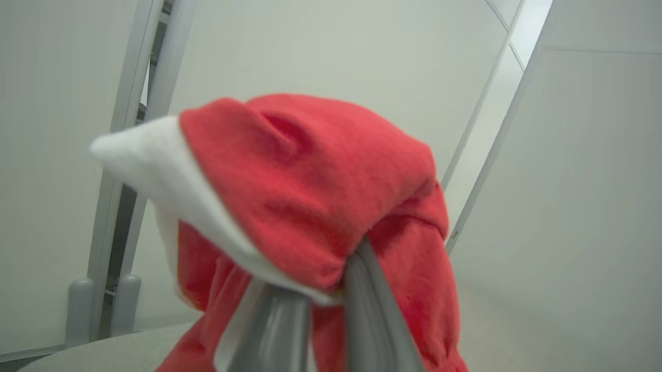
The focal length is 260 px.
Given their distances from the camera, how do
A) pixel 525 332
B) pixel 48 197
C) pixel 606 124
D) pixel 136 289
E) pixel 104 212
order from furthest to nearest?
pixel 606 124 > pixel 525 332 > pixel 136 289 > pixel 104 212 > pixel 48 197

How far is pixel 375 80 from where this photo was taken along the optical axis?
70.9 cm

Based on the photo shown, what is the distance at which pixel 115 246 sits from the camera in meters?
0.477

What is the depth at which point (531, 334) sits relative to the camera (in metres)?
0.588

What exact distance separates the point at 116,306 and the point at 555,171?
1.231 metres

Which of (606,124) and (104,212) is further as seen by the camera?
(606,124)

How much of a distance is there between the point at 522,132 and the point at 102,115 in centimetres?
113.8

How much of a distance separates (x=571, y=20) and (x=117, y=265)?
1437 millimetres

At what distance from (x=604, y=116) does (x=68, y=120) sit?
50.02 inches

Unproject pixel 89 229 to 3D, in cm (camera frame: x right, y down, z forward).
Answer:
(-43.3, 8.1, 44.1)

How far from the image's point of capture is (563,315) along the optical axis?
0.700m

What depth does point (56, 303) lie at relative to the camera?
1.460 ft

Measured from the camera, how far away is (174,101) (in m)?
0.448

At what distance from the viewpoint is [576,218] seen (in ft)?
2.357

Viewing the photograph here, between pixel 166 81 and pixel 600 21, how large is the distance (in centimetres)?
121.9

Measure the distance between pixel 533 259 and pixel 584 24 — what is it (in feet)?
2.524

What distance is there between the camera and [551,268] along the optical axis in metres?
0.746

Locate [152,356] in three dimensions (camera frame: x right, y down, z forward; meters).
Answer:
(-0.209, 0.204, 0.288)

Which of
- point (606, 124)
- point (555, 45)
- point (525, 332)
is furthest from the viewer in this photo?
point (555, 45)

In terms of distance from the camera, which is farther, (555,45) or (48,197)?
(555,45)

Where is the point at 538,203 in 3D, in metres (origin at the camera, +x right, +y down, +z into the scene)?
(0.679, 0.063, 0.795)

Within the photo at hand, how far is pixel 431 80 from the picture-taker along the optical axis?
0.856 meters

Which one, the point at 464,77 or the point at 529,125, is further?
the point at 464,77
